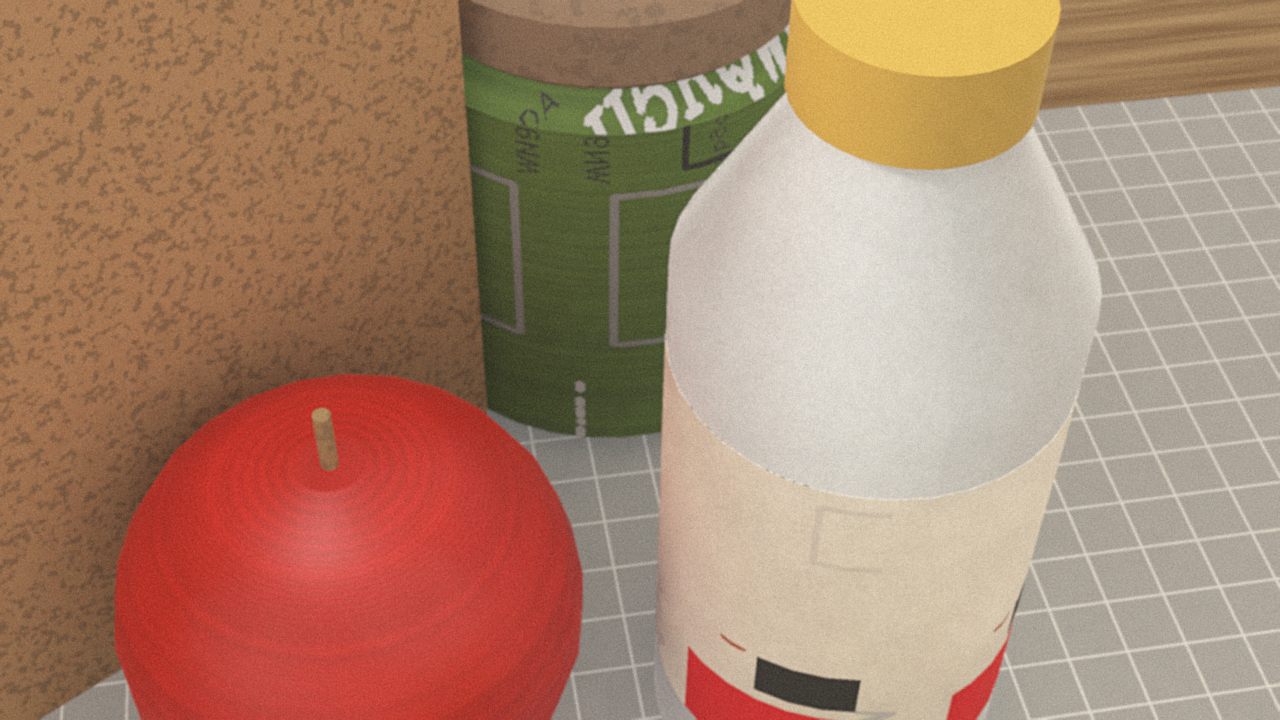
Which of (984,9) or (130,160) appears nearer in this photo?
(984,9)

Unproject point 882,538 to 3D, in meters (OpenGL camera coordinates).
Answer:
(0.031, -0.023, -0.227)

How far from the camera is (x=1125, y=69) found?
1.372 feet

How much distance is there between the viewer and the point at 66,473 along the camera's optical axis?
264 mm

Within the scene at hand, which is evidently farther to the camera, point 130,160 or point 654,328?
point 654,328

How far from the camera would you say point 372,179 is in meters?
0.272

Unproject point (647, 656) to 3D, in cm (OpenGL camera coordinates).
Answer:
(0.1, -5.0, -30.2)

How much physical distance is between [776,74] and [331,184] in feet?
0.241

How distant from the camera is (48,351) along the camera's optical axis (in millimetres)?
248

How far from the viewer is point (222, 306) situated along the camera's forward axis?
0.872ft

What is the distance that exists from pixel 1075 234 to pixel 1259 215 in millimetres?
180

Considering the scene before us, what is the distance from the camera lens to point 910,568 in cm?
23.2

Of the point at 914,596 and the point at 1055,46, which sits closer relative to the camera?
the point at 914,596

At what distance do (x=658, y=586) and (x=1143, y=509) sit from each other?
0.336 ft

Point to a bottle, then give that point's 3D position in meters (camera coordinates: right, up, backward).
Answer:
(869, 373), at (0.027, -0.002, -0.210)

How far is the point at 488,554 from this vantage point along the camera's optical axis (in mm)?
246

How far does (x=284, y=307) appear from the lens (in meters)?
0.275

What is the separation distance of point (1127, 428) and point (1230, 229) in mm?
66
